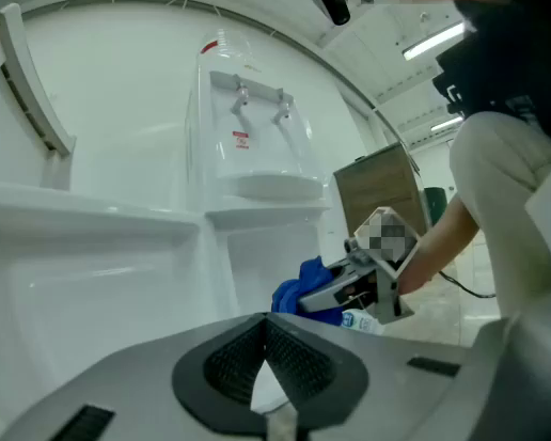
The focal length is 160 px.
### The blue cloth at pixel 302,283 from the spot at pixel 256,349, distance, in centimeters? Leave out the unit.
16.7

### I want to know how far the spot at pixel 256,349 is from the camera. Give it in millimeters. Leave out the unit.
84

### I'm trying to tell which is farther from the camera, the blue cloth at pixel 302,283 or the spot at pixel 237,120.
spot at pixel 237,120

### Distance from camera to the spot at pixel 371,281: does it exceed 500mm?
no

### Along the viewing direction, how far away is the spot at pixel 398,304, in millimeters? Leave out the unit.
196

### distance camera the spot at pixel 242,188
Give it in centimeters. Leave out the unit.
25.8

